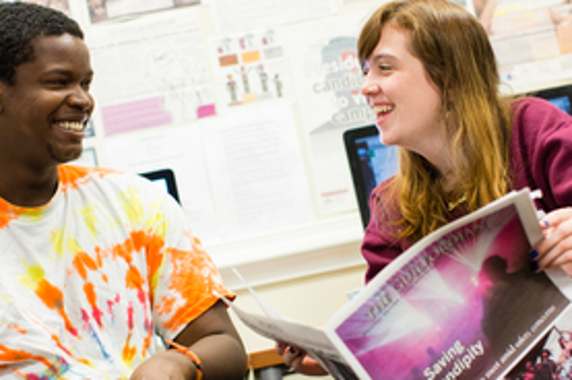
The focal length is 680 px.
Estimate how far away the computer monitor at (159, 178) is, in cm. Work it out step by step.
Opposite edges: (139, 174), (180, 203)
True size ≈ 12.8 cm
Apparent size = √((180 - 139)² + (203 - 174)²) = 50 px
Distance from the camera = focal length · true size / apparent size = 680 · 12.8 / 50 = 174.1 cm
